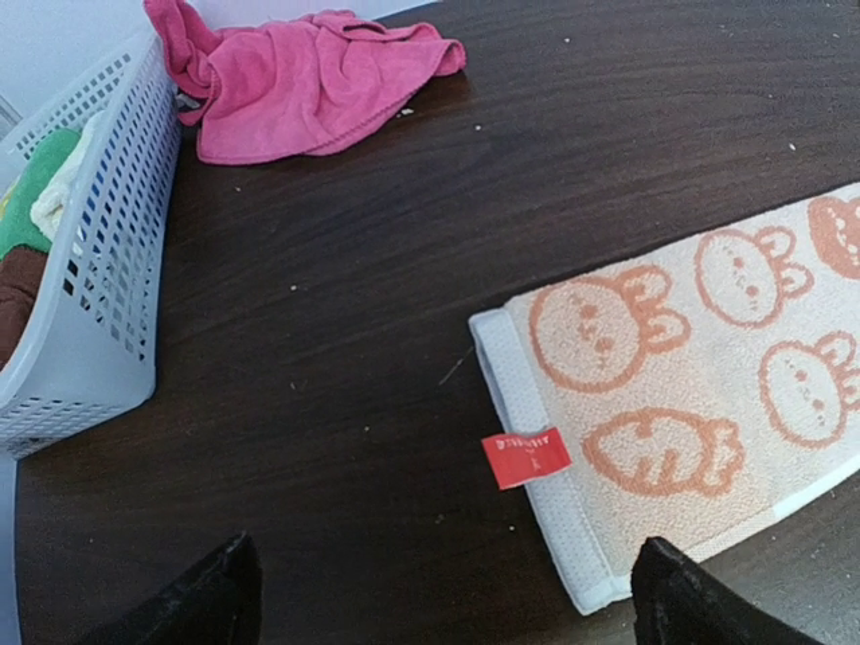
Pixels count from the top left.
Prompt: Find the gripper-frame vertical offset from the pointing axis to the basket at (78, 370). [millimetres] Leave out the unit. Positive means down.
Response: -6

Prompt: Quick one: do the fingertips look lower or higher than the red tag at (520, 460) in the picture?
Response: lower

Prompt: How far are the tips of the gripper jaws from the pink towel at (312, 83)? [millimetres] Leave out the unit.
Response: 310

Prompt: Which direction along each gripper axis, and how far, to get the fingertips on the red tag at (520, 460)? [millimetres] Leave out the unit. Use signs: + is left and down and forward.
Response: [-28, 22, 66]

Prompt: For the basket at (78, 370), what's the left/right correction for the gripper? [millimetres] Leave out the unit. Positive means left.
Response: 168

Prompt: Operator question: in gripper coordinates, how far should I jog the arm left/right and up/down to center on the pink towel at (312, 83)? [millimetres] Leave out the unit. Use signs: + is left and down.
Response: [95, -135]

